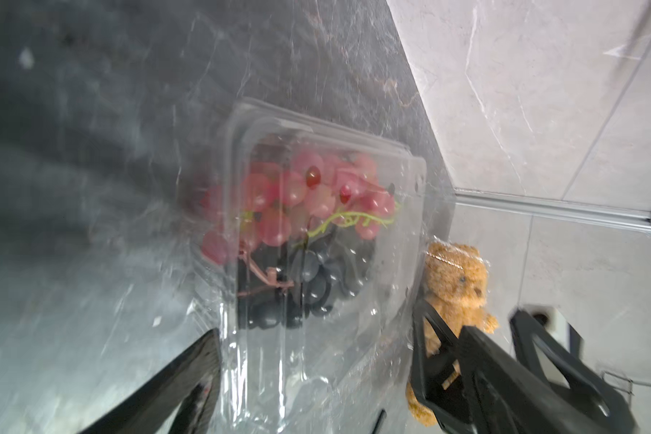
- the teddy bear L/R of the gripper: Right.
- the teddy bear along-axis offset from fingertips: 29.1 cm.
